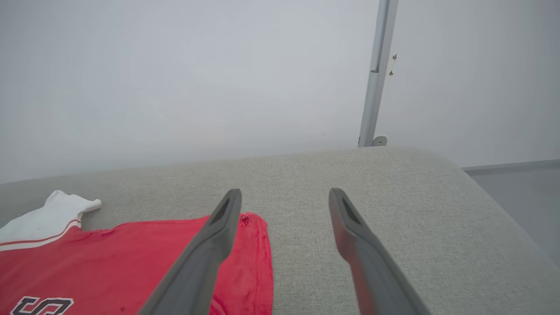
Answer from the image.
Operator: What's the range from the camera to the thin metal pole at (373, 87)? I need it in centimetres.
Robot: 55cm
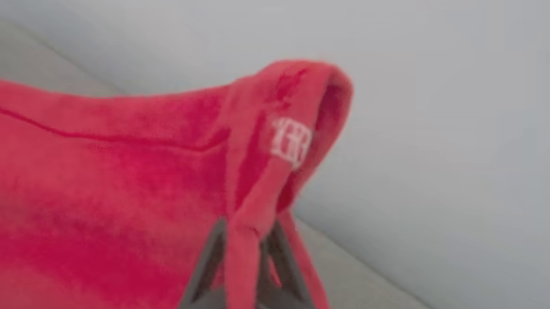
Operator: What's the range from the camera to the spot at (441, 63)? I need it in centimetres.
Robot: 35cm
